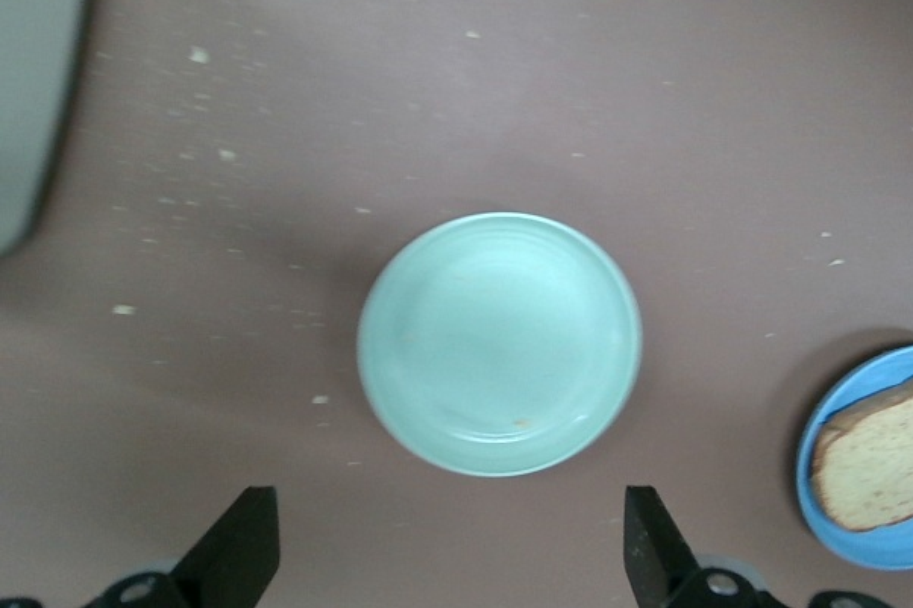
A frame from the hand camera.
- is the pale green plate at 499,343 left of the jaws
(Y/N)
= N.
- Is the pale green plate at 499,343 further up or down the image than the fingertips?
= Up.
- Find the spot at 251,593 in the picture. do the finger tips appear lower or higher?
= Higher.
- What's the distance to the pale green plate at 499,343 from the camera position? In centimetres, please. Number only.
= 44.0
